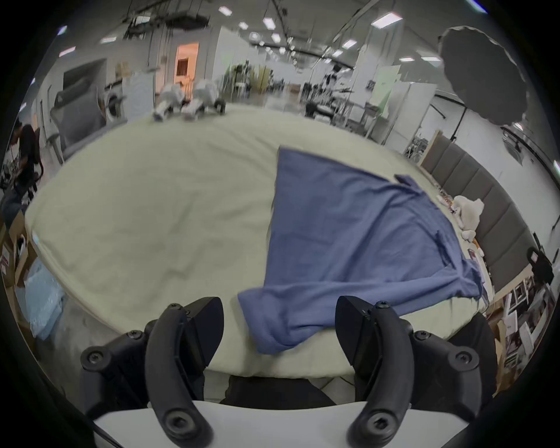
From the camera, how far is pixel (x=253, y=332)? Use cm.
13.5 centimetres
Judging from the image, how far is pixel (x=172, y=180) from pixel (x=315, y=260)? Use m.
0.279 metres
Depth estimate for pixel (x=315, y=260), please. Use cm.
20.9 centimetres
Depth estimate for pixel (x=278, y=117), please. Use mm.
716 millimetres
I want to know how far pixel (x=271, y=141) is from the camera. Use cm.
44.9 centimetres
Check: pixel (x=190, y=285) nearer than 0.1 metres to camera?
no
